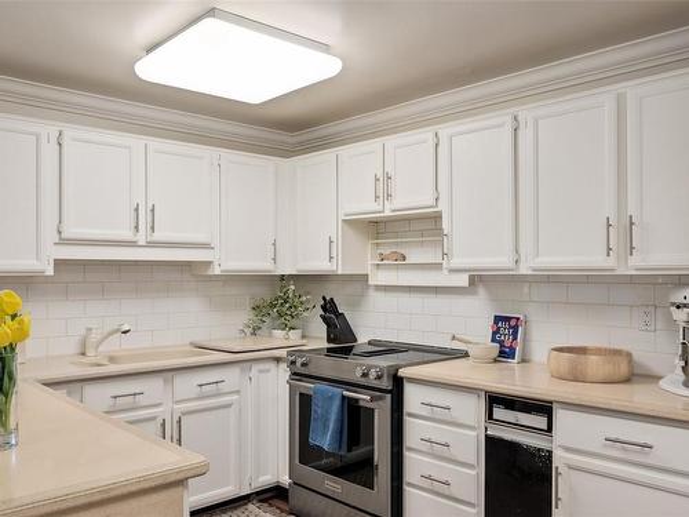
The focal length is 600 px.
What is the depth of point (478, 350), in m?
3.20
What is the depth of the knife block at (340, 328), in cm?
406.6
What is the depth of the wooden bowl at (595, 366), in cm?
263.5
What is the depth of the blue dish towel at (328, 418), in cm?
323.4
